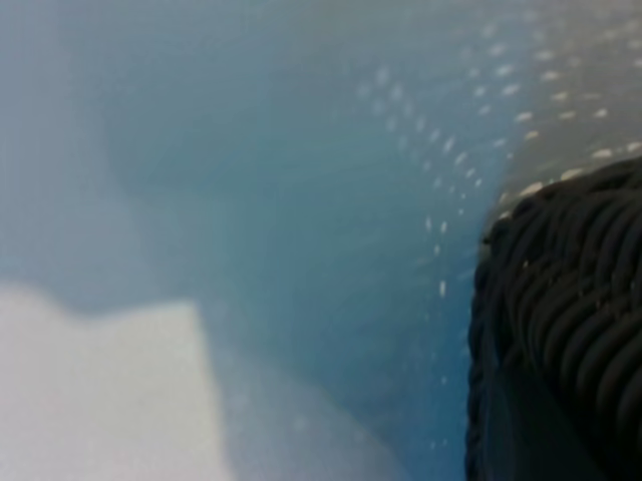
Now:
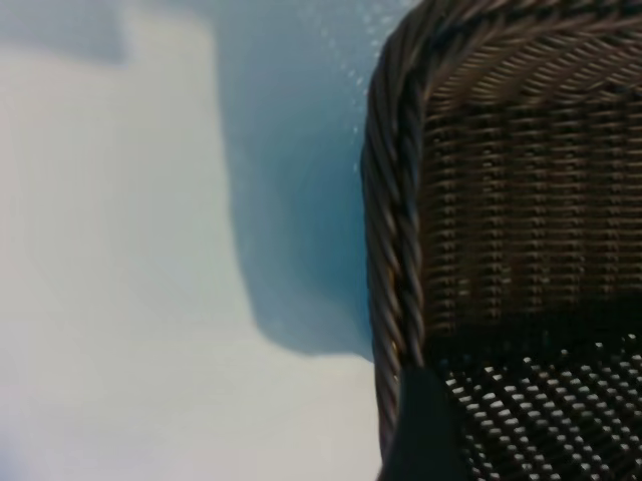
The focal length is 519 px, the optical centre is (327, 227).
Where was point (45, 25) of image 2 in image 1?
out of view
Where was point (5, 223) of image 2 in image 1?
out of view
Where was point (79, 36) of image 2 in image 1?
out of view
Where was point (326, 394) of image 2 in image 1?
out of view
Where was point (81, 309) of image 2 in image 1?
out of view
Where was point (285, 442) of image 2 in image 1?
out of view
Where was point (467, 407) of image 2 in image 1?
out of view
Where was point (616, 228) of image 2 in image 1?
out of view
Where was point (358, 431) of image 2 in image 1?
out of view
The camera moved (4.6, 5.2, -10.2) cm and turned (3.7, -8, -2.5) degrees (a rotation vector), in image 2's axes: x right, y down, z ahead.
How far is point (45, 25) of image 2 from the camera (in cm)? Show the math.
Same point in image 1: out of view, so can't triangulate
Depth ~ 18.8 cm
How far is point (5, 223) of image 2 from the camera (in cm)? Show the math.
Same point in image 1: out of view, so can't triangulate
Depth ~ 20.6 cm
